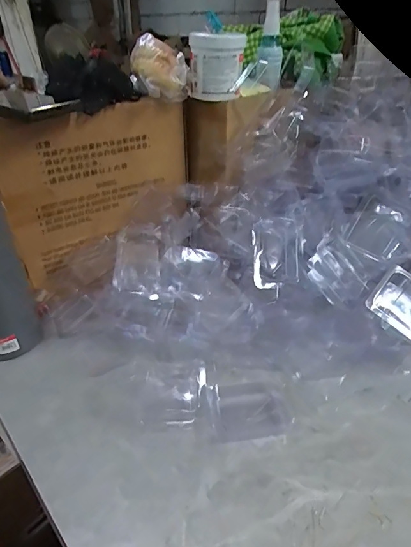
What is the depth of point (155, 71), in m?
0.450
